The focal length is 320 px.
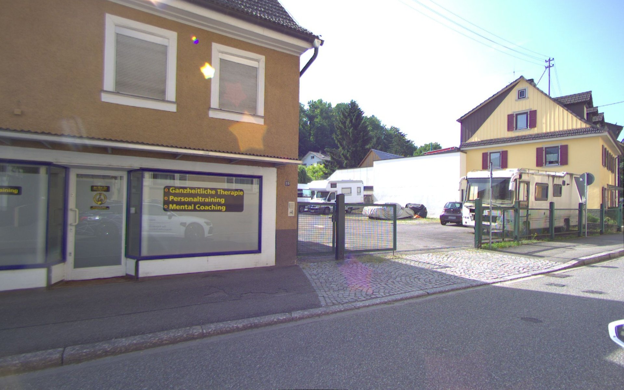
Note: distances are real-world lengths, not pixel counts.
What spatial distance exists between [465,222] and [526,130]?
12.2 metres

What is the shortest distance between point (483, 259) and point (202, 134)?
812 centimetres

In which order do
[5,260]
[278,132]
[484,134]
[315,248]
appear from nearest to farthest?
[5,260], [278,132], [315,248], [484,134]

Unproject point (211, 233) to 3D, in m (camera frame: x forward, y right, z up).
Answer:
(6.90, -2.21, -0.75)

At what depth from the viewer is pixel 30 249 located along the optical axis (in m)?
5.36

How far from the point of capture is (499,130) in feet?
80.4

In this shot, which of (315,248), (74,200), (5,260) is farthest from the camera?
(315,248)

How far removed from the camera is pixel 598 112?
26053 millimetres

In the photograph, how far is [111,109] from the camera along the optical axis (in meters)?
5.89

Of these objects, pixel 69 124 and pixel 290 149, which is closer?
pixel 69 124

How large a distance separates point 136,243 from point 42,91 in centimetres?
290

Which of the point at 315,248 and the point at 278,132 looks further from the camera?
the point at 315,248

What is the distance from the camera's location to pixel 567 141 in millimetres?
21495

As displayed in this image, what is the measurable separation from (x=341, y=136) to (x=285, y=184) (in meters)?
52.5

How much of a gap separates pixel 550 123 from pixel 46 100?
26.8m

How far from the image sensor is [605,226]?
61.7 ft

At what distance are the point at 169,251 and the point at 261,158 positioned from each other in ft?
8.55

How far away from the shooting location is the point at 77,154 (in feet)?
18.5

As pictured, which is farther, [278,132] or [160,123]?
[278,132]

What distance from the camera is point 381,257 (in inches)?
348

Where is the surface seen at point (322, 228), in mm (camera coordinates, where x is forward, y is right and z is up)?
(14855, 358, -1385)

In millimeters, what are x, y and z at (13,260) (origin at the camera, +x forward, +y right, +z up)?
(5276, -4969, -1005)

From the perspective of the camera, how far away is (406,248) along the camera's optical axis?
1019cm
